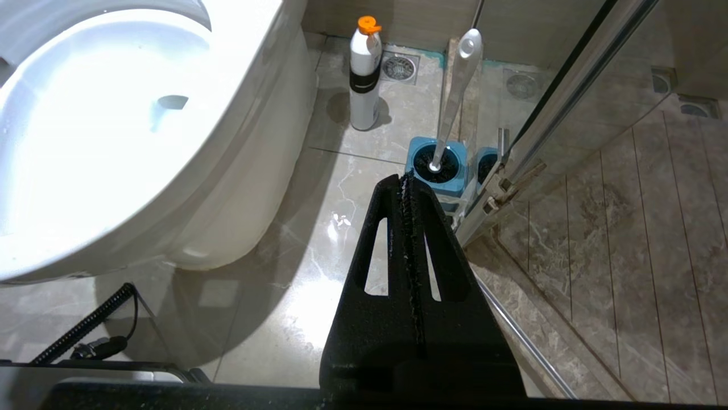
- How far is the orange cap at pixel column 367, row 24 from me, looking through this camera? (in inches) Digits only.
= 24.2
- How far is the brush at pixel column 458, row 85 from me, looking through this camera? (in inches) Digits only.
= 17.1
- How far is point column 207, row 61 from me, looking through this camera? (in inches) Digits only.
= 16.2
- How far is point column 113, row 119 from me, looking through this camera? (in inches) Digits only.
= 22.0
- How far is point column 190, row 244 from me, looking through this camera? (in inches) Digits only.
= 23.2
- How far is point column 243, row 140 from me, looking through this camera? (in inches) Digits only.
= 18.2
